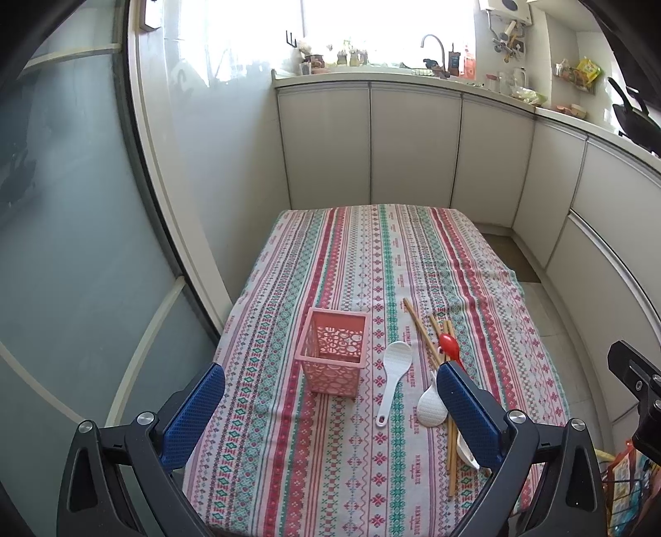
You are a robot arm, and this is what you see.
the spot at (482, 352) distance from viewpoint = 36.5 centimeters
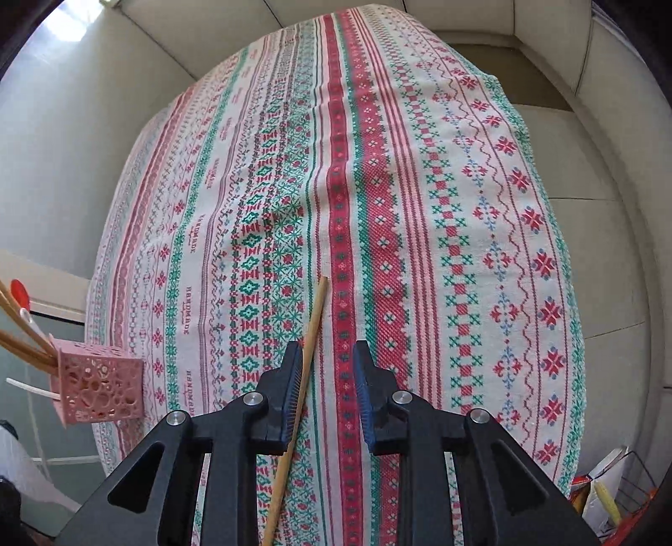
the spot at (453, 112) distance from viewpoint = 15.3 centimeters
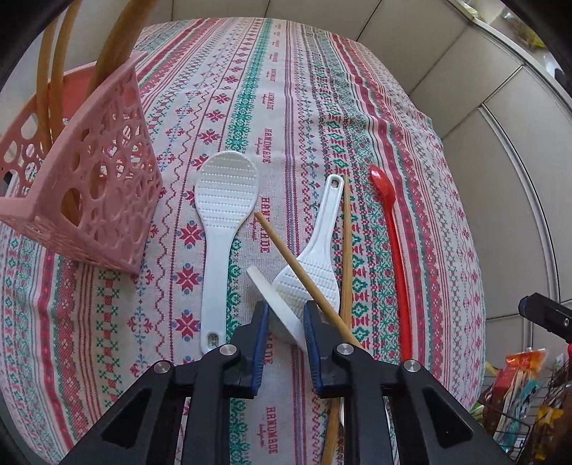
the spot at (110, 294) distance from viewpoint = 10.6 centimeters
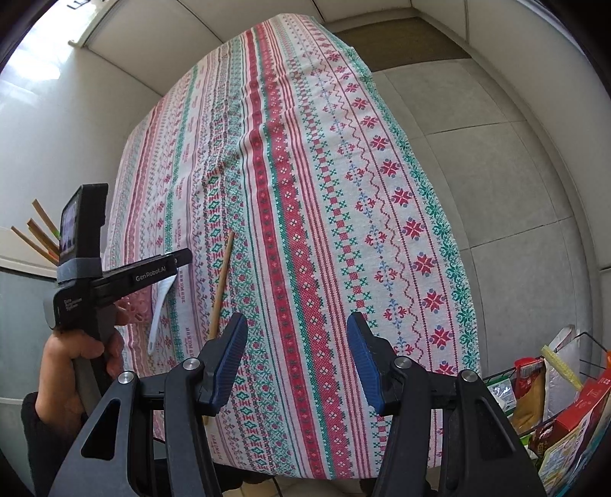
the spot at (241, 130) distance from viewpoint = 27.1 centimeters
